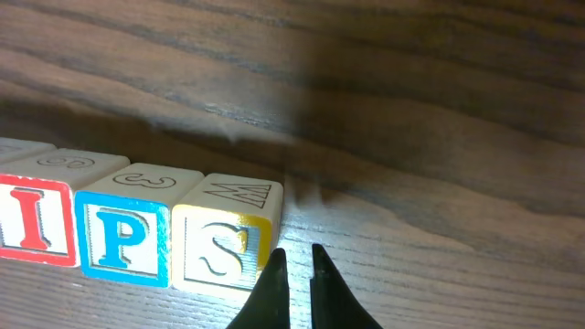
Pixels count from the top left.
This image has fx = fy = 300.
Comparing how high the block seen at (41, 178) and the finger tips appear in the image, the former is higher.
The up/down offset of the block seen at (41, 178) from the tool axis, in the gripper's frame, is 0.030 metres up.
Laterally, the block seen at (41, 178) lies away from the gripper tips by 0.074 metres left.
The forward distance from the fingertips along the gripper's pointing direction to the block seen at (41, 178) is 0.006 metres.
